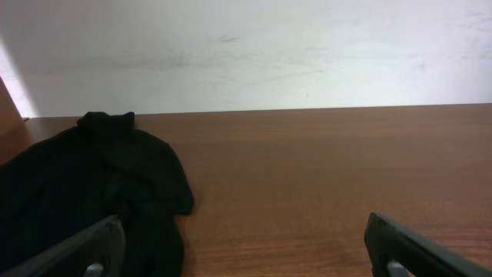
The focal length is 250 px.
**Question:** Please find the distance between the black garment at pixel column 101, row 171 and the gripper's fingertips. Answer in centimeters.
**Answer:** 36.3 centimetres

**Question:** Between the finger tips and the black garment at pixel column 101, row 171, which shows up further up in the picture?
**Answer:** the black garment at pixel column 101, row 171

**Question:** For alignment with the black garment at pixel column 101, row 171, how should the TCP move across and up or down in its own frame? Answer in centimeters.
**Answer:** left by 22.3 centimetres, down by 14.2 centimetres

